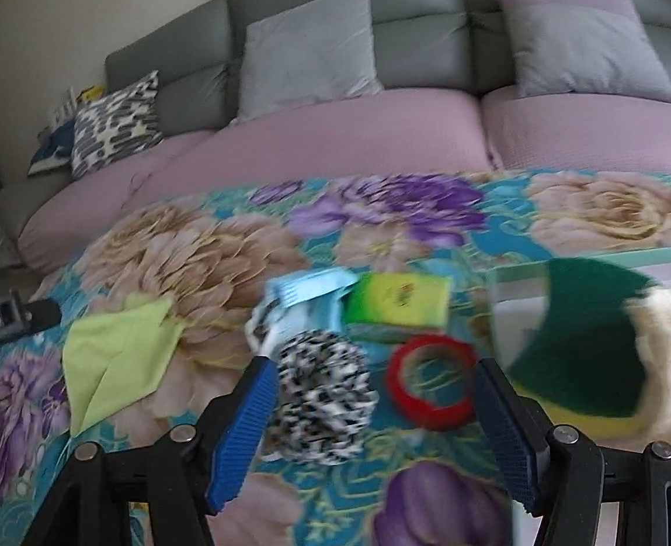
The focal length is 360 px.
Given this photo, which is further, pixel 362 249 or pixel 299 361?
pixel 362 249

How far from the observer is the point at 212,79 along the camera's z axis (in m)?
1.06

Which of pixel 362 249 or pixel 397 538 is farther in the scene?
pixel 362 249

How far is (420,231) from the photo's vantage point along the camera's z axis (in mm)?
308

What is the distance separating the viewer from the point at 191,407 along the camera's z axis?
223 mm

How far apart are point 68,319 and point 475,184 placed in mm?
487

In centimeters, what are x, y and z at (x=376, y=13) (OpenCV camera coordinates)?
(9.7, -73.0, 81.5)

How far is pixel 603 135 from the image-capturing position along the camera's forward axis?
396 millimetres

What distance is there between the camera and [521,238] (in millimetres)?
268

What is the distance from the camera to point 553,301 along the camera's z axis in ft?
0.53

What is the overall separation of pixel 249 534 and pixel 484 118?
0.78 metres

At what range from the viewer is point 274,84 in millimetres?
825

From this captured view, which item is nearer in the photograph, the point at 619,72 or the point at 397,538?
the point at 397,538

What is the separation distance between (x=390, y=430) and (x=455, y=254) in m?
0.15

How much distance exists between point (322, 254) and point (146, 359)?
0.587 feet

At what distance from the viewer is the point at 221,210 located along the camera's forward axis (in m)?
0.44

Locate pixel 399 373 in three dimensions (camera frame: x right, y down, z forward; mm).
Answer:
(35, 56, 192)

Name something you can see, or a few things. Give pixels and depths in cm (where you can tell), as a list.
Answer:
- black-and-white fluffy scrunchie [320,395]: 16.4 cm
- grey sofa [422,24]: 79.2 cm
- green-and-yellow sponge [580,357]: 13.3 cm
- red tape ring [431,389]
- green packet [399,304]: 22.0 cm
- light-blue cloth [305,301]
